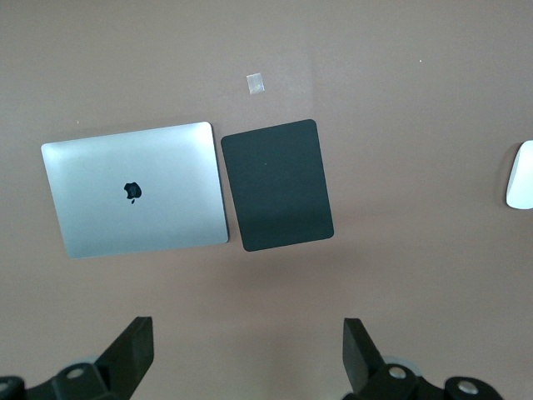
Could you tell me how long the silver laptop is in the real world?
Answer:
Probably 30.3 cm.
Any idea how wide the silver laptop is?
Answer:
Around 21.0 cm across.
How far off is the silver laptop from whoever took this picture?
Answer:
55.9 cm.
